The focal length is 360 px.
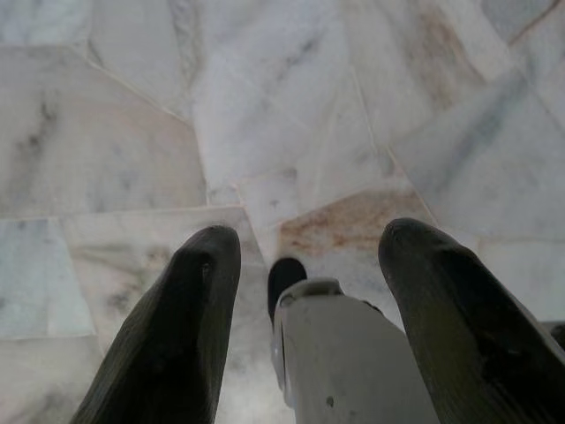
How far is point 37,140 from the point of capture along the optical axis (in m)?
0.652

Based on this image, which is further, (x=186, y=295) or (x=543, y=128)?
(x=543, y=128)

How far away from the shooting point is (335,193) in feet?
2.193

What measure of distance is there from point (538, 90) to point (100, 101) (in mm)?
841

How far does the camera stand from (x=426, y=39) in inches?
27.61

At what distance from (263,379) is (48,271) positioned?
43.0 centimetres

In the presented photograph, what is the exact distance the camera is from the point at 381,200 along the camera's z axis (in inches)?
26.46

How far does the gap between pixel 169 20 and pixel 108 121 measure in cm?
22.2

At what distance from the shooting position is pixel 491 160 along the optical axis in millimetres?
689

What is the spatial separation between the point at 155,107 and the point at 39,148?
0.222 meters

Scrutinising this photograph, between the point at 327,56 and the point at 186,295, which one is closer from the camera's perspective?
the point at 186,295

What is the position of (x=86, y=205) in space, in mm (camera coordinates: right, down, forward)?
(-359, -14, 650)

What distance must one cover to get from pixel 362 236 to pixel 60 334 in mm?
568

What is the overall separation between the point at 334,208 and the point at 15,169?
582 millimetres

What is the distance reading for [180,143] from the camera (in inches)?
26.05

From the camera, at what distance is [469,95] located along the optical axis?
0.697 metres

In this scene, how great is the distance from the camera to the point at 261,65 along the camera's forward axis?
0.679 m

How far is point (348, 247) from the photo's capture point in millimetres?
663

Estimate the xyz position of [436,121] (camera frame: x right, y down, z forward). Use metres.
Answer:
(0.291, -0.175, 0.689)

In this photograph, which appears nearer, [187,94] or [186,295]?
[186,295]

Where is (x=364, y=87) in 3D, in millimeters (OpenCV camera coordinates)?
(151, -238, 686)
